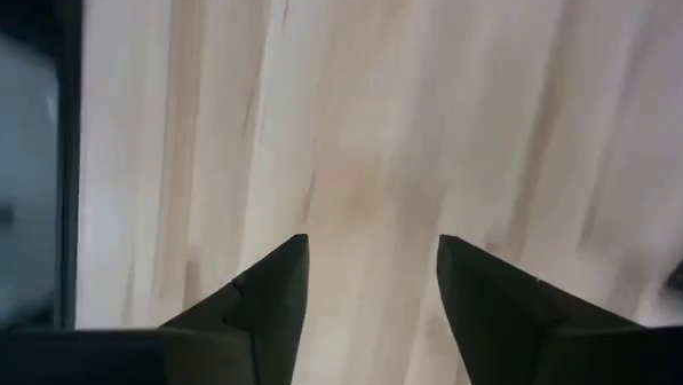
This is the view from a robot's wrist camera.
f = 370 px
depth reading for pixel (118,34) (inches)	10
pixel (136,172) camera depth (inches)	11
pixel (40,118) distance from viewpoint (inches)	11
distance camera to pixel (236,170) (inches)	10
